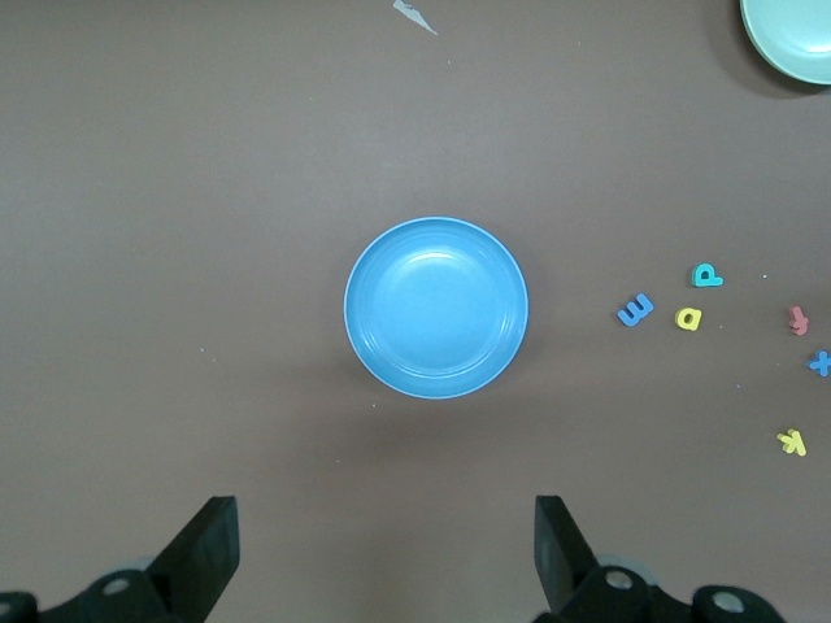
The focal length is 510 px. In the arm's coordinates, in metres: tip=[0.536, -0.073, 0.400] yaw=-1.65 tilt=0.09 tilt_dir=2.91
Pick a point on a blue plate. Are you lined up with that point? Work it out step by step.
Blue plate: at (436, 295)
Going straight down, the gripper lands at: (415, 308)
Gap right in the picture: about 0.024 m
Gap up in the picture: about 0.014 m
Picture right, in the arm's axes = (cos(yaw), sin(yaw)) = (cos(-1.65), sin(-1.65)) = (-0.079, -0.997)
Picture up, in the arm's axes = (-sin(yaw), cos(yaw)) = (0.997, -0.079)
Move = gap right * picture right + gap up * picture up = 0.024 * (-0.079, -0.997) + 0.014 * (0.997, -0.079) = (0.012, -0.025) m
Goal = tip + move = (0.536, -0.073) + (0.012, -0.025) = (0.548, -0.098) m
Length of the move = sqrt(0.012^2 + (-0.025)^2) = 0.028 m
Lined up (within 0.02 m)? 0.028 >= 0.02, so no
